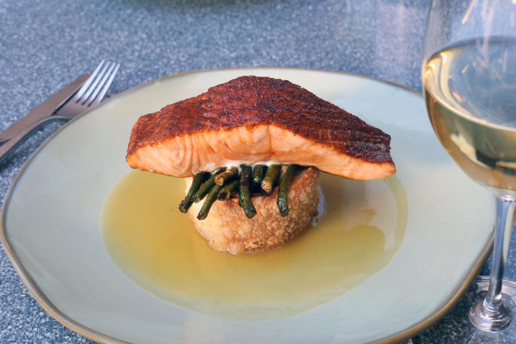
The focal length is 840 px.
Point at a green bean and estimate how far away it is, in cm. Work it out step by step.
Location: (246, 193)
Opposite edges: (243, 167), (248, 218)
Apparent size = sqrt((248 - 243)^2 + (218 - 167)^2) = 51 px
Actual size: about 2.7 cm
Distance = focal length * actual size / apparent size = 840 * 2.7 / 51 = 44.5 cm
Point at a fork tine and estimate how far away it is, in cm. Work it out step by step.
Location: (99, 85)
Opposite edges: (86, 105), (114, 62)
Apparent size = sqrt((114 - 86)^2 + (105 - 62)^2) = 51 px
Actual size: about 3.5 cm
Distance = focal length * actual size / apparent size = 840 * 3.5 / 51 = 57.6 cm
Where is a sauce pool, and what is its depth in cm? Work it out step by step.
Location: (255, 276)
Opposite edges: (106, 249), (397, 247)
Apparent size = sqrt((397 - 106)^2 + (249 - 247)^2) = 291 px
Actual size: about 15.6 cm
Distance = focal length * actual size / apparent size = 840 * 15.6 / 291 = 45.0 cm
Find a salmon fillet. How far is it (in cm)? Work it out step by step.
Location: (258, 132)
Opposite edges: (132, 130), (390, 138)
Apparent size = sqrt((390 - 132)^2 + (138 - 130)^2) = 258 px
Actual size: about 13.7 cm
Distance = focal length * actual size / apparent size = 840 * 13.7 / 258 = 44.6 cm
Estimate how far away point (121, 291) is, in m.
0.421
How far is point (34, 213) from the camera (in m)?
0.458
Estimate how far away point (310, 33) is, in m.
0.664
